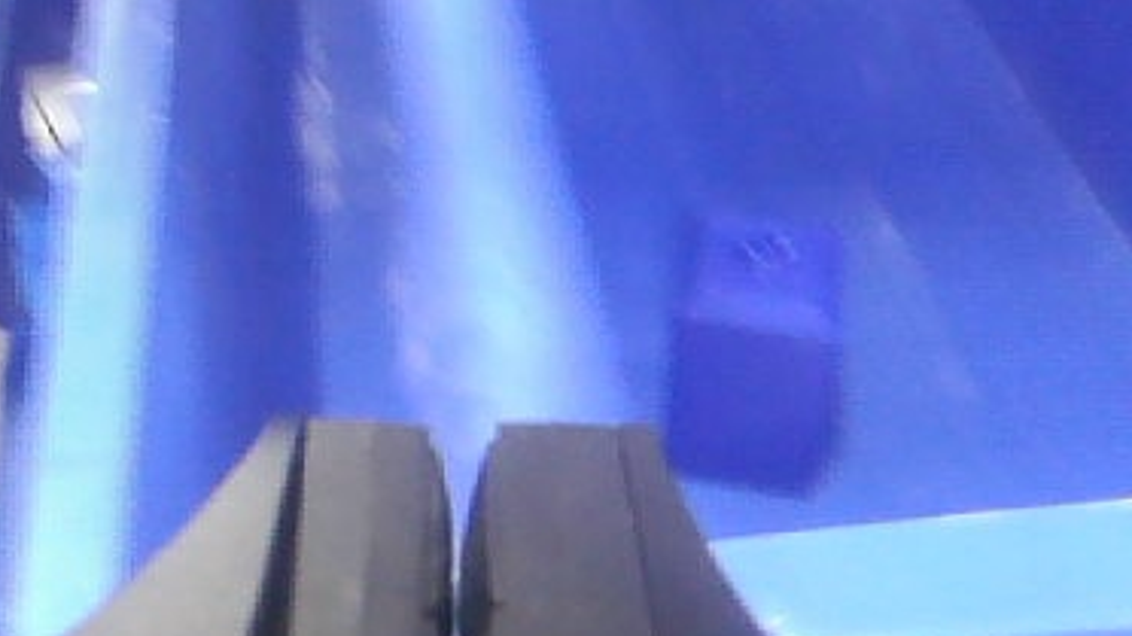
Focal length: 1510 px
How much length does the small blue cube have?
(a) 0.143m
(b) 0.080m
b
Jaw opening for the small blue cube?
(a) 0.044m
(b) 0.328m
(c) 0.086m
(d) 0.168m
a
